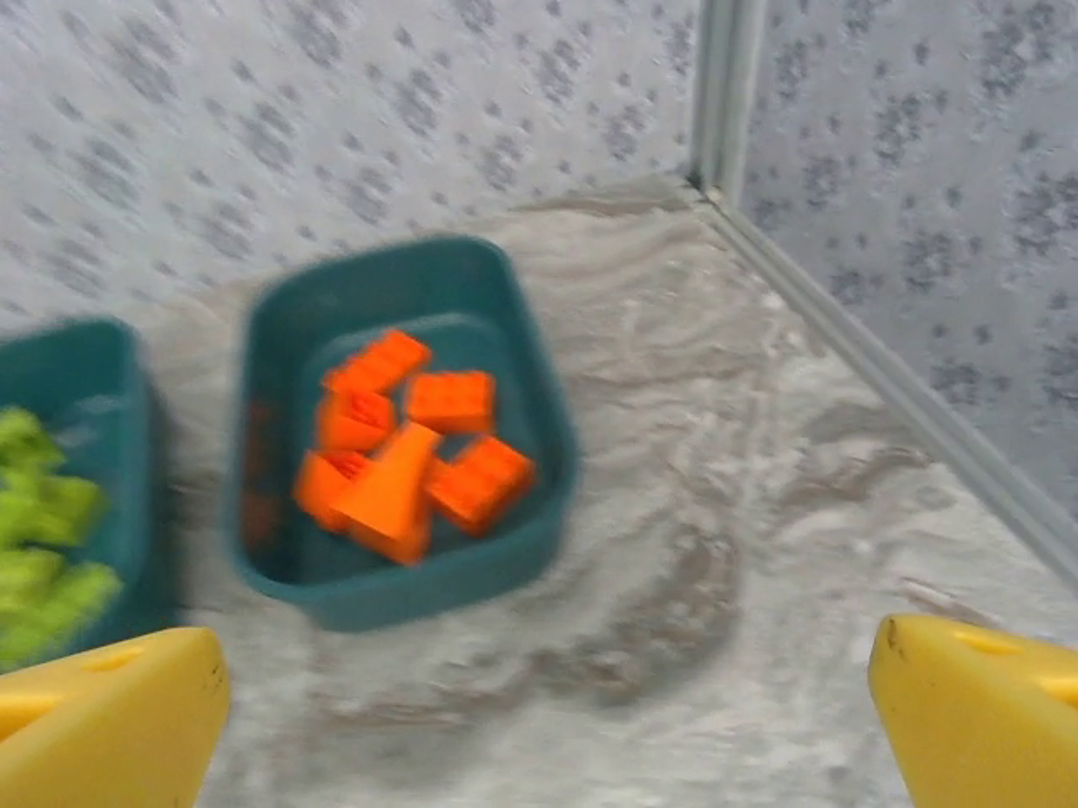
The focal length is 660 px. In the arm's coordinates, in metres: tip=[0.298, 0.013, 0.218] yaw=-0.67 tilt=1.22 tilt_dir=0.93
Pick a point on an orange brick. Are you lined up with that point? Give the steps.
Orange brick: at (474, 489)
Where the gripper would land if lowered straight down: below the image
Gap right in the image ≈ -0.052 m
Gap up in the image ≈ 0.168 m
Image right, in the arm's axes = (cos(yaw), sin(yaw)) = (cos(-0.67), sin(-0.67)) = (0.784, -0.621)
Image up, in the arm's axes = (-sin(yaw), cos(yaw)) = (0.621, 0.784)
Move = gap right × image right + gap up × image up = -0.052 × (0.784, -0.621) + 0.168 × (0.621, 0.784) = (0.064, 0.164) m
Goal = tip + move = (0.298, 0.013) + (0.064, 0.164) = (0.362, 0.177) m
Distance to move = √(0.064² + 0.164²) = 0.176 m
Lined up (within 0.02 m)? 0.176 ≥ 0.02, so no
